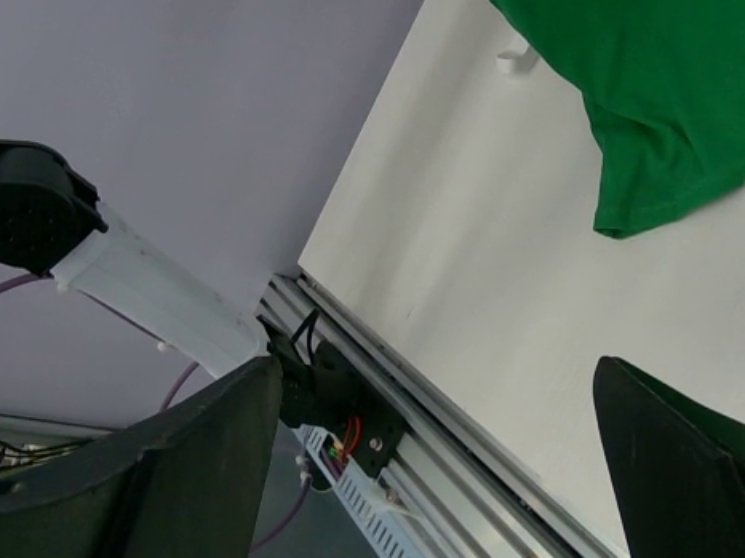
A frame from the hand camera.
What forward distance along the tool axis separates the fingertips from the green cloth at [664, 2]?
Close to 39.9 cm.
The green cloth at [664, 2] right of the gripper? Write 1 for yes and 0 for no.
1
